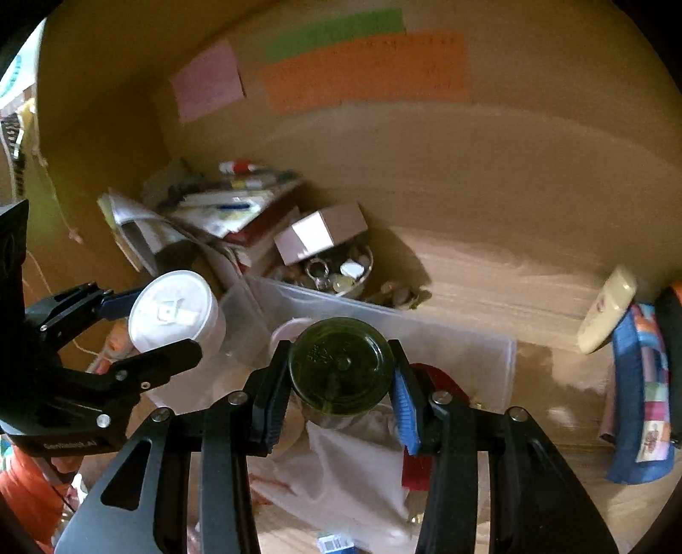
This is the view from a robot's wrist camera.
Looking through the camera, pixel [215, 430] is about 6 centimetres away.
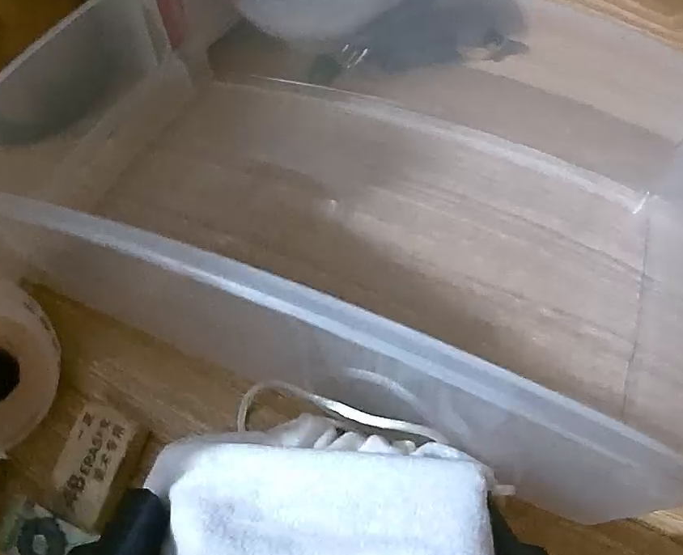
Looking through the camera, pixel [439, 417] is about 11 centimetres away.
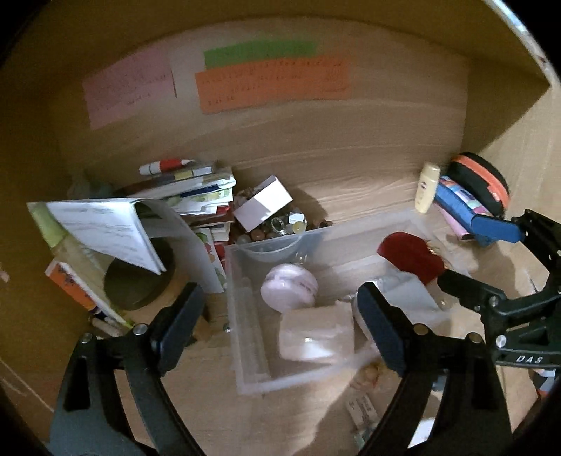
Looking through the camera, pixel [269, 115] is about 27 centimetres away.
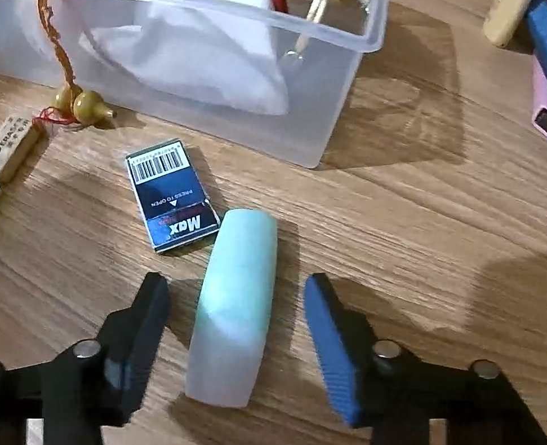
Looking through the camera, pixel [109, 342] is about 8 centimetres away.
